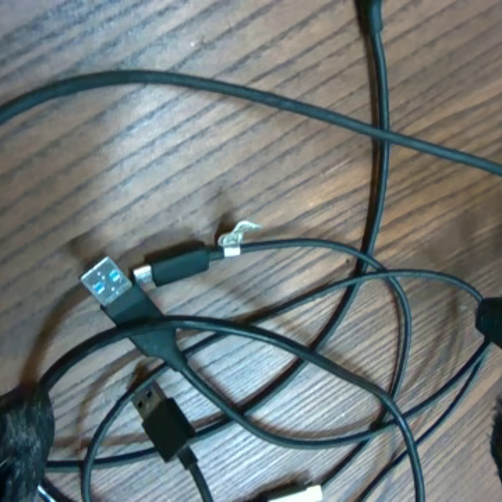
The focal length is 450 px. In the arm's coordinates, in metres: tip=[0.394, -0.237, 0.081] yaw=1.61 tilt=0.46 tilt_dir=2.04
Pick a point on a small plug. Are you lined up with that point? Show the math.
Small plug: at (180, 264)
Going straight down, the gripper lands at: (181, 283)
Gap right in the picture ≈ -0.002 m
Gap up in the picture ≈ 0.011 m
Picture right, in the arm's axes = (cos(yaw), sin(yaw)) = (cos(1.61), sin(1.61)) = (-0.039, 0.999)
Picture up, in the arm's axes = (-sin(yaw), cos(yaw)) = (-0.999, -0.039)
Move = gap right × picture right + gap up × picture up = -0.002 × (-0.039, 0.999) + 0.011 × (-0.999, -0.039) = (-0.011, -0.002) m
New position = tip + move = (0.394, -0.237) + (-0.011, -0.002) = (0.383, -0.239) m
Length of the move = √((-0.011)² + (-0.002)²) = 0.011 m
Lined up (within 0.02 m)? 0.011 < 0.02, so yes
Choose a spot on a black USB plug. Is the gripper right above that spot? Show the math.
Black USB plug: at (159, 416)
Going straight down, the gripper lands at: (181, 283)
Gap right in the picture ≈ -0.014 m
Gap up in the picture ≈ -0.044 m
Picture right, in the arm's axes = (cos(yaw), sin(yaw)) = (cos(1.61), sin(1.61)) = (-0.039, 0.999)
Picture up, in the arm's axes = (-sin(yaw), cos(yaw)) = (-0.999, -0.039)
Move = gap right × picture right + gap up × picture up = -0.014 × (-0.039, 0.999) + (-0.044) × (-0.999, -0.039) = (0.045, -0.012) m
New position = tip + move = (0.394, -0.237) + (0.045, -0.012) = (0.439, -0.249) m
Length of the move = √(0.045² + (-0.012)²) = 0.047 m
Lined up (within 0.02 m)? 0.047 ≥ 0.02, so no
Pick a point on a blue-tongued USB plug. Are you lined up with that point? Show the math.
Blue-tongued USB plug: at (108, 286)
Going straight down, the gripper lands at: (181, 283)
Gap right in the picture ≈ -0.027 m
Gap up in the picture ≈ 0.007 m
Picture right, in the arm's axes = (cos(yaw), sin(yaw)) = (cos(1.61), sin(1.61)) = (-0.039, 0.999)
Picture up, in the arm's axes = (-sin(yaw), cos(yaw)) = (-0.999, -0.039)
Move = gap right × picture right + gap up × picture up = -0.027 × (-0.039, 0.999) + 0.007 × (-0.999, -0.039) = (-0.006, -0.027) m
New position = tip + move = (0.394, -0.237) + (-0.006, -0.027) = (0.388, -0.264) m
Length of the move = √((-0.006)² + (-0.027)²) = 0.028 m
Lined up (within 0.02 m)? 0.028 ≥ 0.02, so no
